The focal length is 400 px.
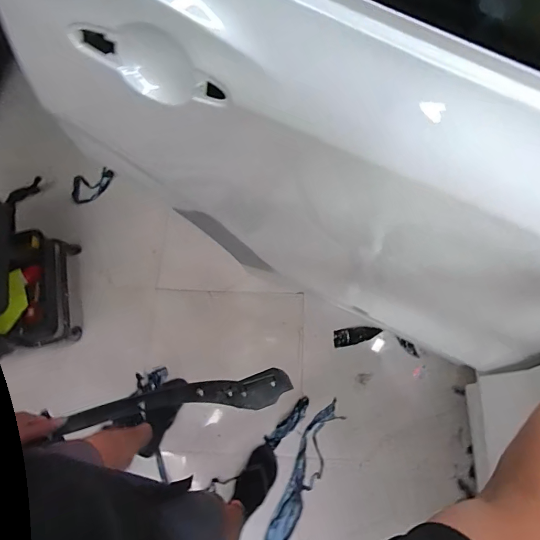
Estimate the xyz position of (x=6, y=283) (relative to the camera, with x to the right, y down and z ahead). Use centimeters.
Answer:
(-94.1, 4.8, 142.3)

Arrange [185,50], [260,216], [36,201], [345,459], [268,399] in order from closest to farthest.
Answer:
[185,50], [260,216], [268,399], [345,459], [36,201]

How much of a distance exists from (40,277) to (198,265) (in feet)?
1.973

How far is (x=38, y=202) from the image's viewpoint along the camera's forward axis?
1.844 m

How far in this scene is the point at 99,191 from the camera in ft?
6.011

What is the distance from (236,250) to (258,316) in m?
0.722

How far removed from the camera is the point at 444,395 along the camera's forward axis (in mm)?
1463

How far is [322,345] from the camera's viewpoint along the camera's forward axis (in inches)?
60.95

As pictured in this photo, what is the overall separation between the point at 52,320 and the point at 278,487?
1019mm

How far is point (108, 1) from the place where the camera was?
51.4cm

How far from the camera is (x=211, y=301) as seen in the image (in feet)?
5.492

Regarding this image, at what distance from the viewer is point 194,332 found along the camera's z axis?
65.79 inches

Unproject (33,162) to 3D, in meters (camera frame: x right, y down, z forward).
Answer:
(-1.085, -0.492, 1.830)

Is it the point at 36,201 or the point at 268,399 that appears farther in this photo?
the point at 36,201

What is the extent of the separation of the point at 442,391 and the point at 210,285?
98.7 cm

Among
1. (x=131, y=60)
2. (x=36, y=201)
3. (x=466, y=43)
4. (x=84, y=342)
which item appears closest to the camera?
(x=466, y=43)

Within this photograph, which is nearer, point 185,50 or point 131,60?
point 185,50

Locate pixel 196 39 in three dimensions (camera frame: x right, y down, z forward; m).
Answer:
(-0.093, -0.291, 0.501)

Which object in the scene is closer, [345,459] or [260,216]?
[260,216]

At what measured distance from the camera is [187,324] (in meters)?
1.680

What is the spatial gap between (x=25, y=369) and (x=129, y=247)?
2.083 feet

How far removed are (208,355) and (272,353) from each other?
0.885ft

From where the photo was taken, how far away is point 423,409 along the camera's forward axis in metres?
1.457
